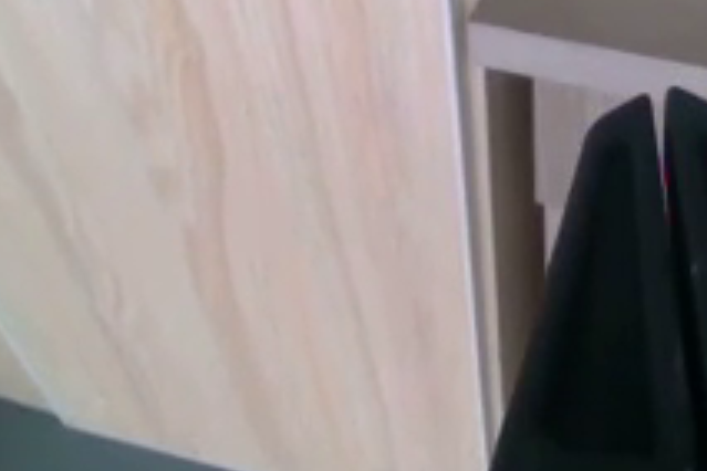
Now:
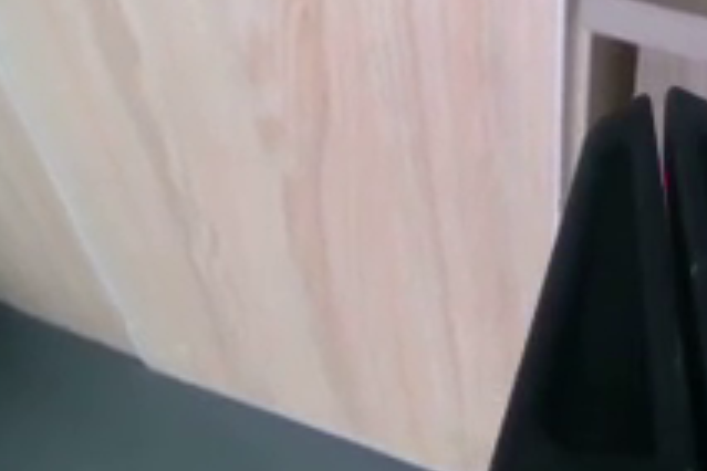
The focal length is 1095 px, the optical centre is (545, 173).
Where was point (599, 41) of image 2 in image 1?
[492, 76]
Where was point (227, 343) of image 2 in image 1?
[143, 397]
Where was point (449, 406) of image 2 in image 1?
[380, 445]
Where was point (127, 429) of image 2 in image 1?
out of view
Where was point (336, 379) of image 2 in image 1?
[260, 426]
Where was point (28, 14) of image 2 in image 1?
out of view
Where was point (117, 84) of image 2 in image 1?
out of view
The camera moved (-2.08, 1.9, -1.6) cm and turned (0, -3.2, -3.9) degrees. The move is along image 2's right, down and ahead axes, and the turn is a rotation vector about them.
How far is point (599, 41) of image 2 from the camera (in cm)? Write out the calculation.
Match in image 1: (492, 76)
Lens distortion: small
Without the rotation = (492, 76) rotated by (0, 3.2, 3.9) degrees = (560, 75)
Shift in x = 560 - 599 = -39 px
Pixels from centre = 560 - 545 = 15 px
Depth = (focal length × move right - pixels from centre × move ahead) / shift = (1095 × (-2.08) - 15 × (-1.6)) / (-39) = (-2277.6 - (-24)) / (-39) = -2253.6 / (-39) = 57.8 cm
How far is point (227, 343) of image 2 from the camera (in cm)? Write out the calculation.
Match in image 1: (143, 397)
Lens distortion: small
Without the rotation = (143, 397) rotated by (0, 3.2, 3.9) degrees = (197, 367)
Shift in x = 197 - 227 = -30 px
Pixels from centre = 197 - 545 = -348 px
Depth = (focal length × move right - pixels from centre × move ahead) / shift = (1095 × (-2.08) - (-348) × (-1.6)) / (-30) = (-2277.6 - 556.8) / (-30) = -2834.4 / (-30) = 94.5 cm
